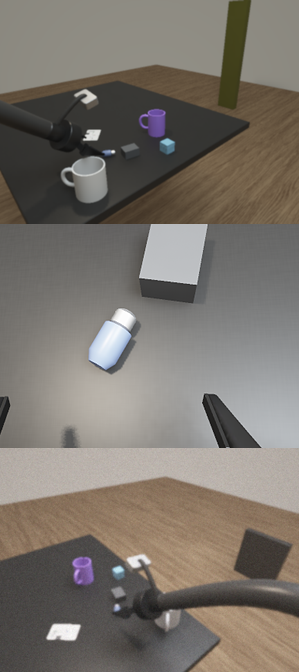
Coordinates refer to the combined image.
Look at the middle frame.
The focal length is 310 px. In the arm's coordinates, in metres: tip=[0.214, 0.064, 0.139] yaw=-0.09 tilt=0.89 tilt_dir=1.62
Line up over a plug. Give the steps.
Plug: at (111, 339)
Where the gripper would land if lowered vertically: (122, 411)
Offset right in the picture ~ -0.004 m
Offset up in the picture ~ 0.046 m
Picture right, in the arm's axes = (cos(yaw), sin(yaw)) = (cos(-0.09), sin(-0.09)) = (0.996, -0.090)
Picture up, in the arm's axes = (-sin(yaw), cos(yaw)) = (0.090, 0.996)
Move = offset right * picture right + offset up * picture up = -0.004 * (0.996, -0.090) + 0.046 * (0.090, 0.996) = (0.000, 0.046) m
Goal = tip + move = (0.214, 0.064) + (0.000, 0.046) = (0.214, 0.110) m
Distance to move = sqrt(0.000**2 + 0.046**2) = 0.046 m
Lined up already (within 0.02 m)? 0.046 >= 0.02, so no
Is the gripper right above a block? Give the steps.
Block: at (173, 257)
Where the gripper would land if lowered vertically: (122, 411)
Offset right in the picture ~ 0.040 m
Offset up in the picture ~ 0.098 m
Picture right, in the arm's axes = (cos(yaw), sin(yaw)) = (cos(-0.09), sin(-0.09)) = (0.996, -0.090)
Picture up, in the arm's axes = (-sin(yaw), cos(yaw)) = (0.090, 0.996)
Move = offset right * picture right + offset up * picture up = 0.040 * (0.996, -0.090) + 0.098 * (0.090, 0.996) = (0.049, 0.094) m
Goal = tip + move = (0.214, 0.064) + (0.049, 0.094) = (0.263, 0.158) m
Distance to move = sqrt(0.049**2 + 0.094**2) = 0.106 m
Lined up (within 0.02 m)? 0.106 >= 0.02, so no
